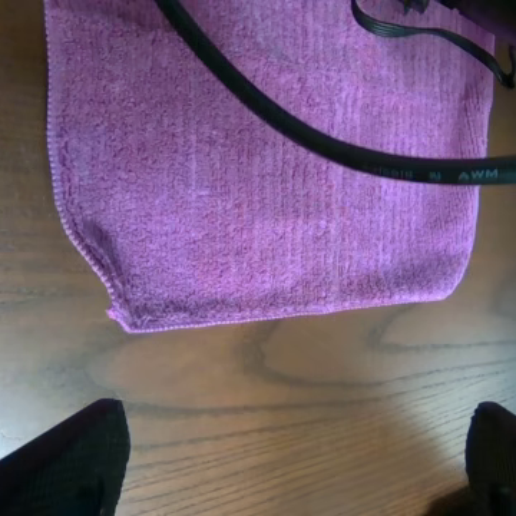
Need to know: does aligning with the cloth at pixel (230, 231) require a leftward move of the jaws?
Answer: Yes.
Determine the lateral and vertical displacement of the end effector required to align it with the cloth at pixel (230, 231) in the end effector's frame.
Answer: 3.5 cm left and 2.8 cm down.
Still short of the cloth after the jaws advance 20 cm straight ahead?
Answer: No.
